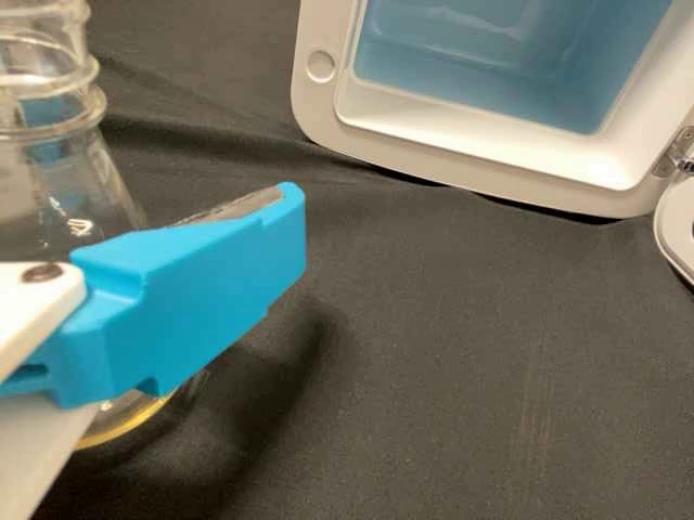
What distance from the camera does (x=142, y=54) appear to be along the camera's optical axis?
1.319ft

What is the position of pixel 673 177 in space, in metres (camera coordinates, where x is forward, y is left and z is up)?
(0.303, -0.210, 0.053)

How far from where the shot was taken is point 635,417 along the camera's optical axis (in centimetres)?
21.1

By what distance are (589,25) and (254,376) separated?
1.497 ft

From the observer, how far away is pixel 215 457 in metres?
0.165

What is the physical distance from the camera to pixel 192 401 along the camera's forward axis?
179mm

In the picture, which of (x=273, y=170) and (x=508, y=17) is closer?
(x=273, y=170)

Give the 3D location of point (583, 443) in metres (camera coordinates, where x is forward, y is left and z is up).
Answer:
(0.196, -0.099, -0.075)

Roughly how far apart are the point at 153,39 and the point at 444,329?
381mm

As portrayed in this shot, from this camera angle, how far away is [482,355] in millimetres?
222

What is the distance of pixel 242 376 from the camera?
0.190 metres

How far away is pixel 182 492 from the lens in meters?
0.155

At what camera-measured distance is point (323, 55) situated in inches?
11.42

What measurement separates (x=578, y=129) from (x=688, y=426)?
10.09 inches

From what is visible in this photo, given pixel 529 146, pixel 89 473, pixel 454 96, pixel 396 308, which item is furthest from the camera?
pixel 454 96

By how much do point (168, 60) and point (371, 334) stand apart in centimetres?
31.9

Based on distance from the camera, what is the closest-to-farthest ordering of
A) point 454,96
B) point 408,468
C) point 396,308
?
point 408,468, point 396,308, point 454,96

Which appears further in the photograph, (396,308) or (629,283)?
(629,283)

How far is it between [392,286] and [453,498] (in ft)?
0.346

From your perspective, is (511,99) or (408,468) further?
(511,99)

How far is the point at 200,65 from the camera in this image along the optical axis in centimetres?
40.8

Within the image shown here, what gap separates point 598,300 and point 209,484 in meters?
0.223

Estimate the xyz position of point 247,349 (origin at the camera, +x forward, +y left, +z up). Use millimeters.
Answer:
(201, 40, -38)
